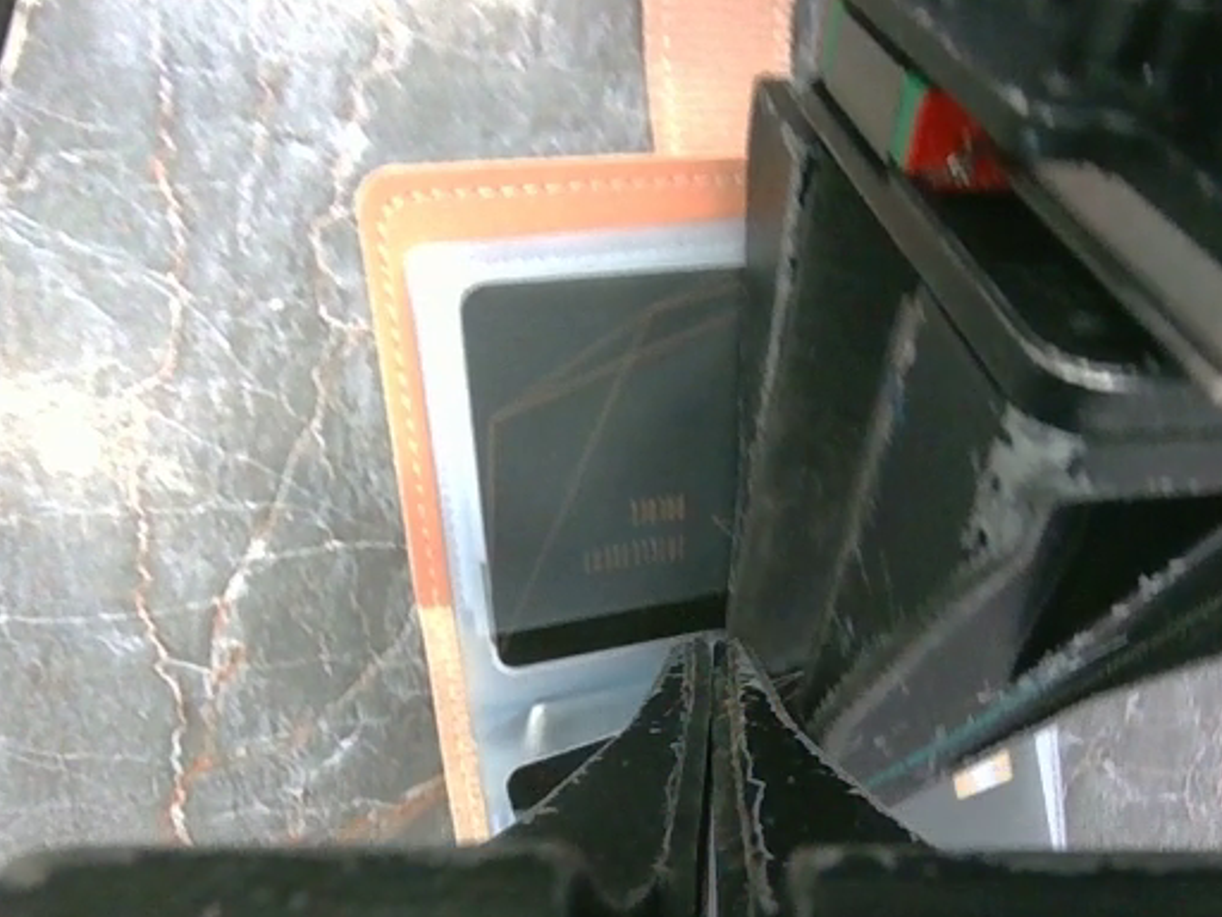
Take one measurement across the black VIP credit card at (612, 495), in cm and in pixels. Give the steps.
Physical size ≈ 5.2 cm
Opposite edges: (599, 279), (622, 643)
Apparent size = sqrt((622 - 599)^2 + (643 - 279)^2) = 365 px
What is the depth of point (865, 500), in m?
0.096
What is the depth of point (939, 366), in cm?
7.8
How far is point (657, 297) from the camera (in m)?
0.135
